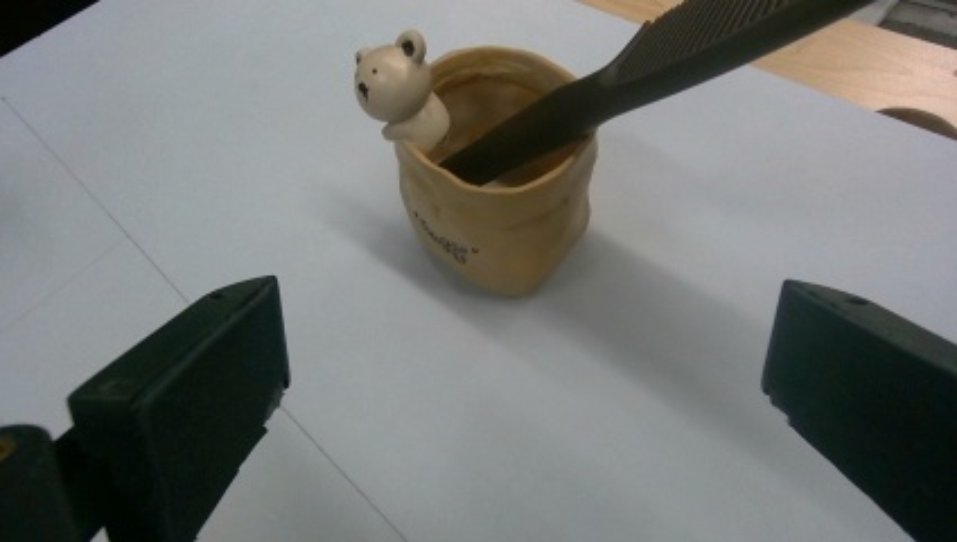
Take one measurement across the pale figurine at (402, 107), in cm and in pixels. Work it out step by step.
Real span ~ 3.2 cm
Endpoints: (383, 46), (414, 142)
Span in the image = sqrt((414 - 383)**2 + (142 - 46)**2) = 101 px
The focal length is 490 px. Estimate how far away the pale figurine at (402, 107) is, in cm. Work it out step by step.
Distance = focal length * real span / span in the image = 490 * 3.2 / 101 = 15.5 cm
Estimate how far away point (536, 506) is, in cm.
18.1
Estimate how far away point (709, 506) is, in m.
0.17
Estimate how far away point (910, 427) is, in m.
0.07
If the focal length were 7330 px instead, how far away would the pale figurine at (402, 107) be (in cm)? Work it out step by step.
Distance = focal length * real span / span in the image = 7330 * 3.2 / 101 = 232.2 cm
